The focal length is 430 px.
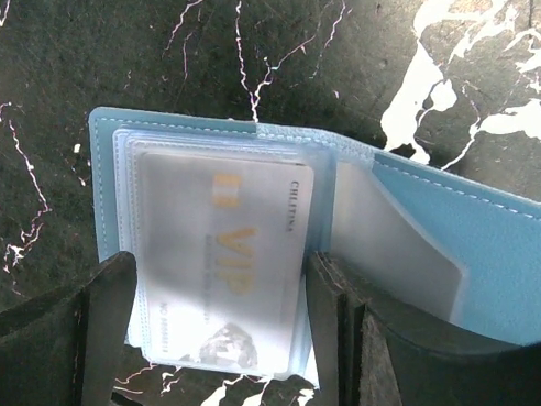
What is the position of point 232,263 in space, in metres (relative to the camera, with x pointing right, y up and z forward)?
(-0.013, -0.021, 0.147)

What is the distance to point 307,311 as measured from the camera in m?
0.156

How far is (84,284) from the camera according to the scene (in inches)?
4.06

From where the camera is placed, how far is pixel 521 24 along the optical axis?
0.397ft

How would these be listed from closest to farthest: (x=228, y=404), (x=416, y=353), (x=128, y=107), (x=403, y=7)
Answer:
1. (x=416, y=353)
2. (x=403, y=7)
3. (x=128, y=107)
4. (x=228, y=404)

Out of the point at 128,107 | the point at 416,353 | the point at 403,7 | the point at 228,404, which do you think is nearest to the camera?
the point at 416,353

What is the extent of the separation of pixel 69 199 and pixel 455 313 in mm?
138

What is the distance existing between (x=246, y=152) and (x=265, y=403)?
0.122 meters

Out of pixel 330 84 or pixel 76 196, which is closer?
pixel 330 84

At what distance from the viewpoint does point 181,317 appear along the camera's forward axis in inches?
6.23

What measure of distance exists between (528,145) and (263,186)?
3.16 inches

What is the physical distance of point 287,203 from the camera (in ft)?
0.446

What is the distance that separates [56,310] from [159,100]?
0.261ft

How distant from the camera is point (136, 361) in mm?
194

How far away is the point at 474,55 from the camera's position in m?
0.125

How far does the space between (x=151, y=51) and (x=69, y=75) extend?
3.1 cm

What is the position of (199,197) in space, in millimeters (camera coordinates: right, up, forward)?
(-23, 2, 138)

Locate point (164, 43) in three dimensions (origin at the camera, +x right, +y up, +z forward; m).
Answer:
(-0.033, 0.050, 0.134)

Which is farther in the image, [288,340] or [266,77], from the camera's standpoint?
[288,340]

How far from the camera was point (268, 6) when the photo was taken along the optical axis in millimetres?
126

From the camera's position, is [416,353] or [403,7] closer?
[416,353]

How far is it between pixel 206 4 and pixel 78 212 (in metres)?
0.091

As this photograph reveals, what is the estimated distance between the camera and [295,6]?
0.412 ft
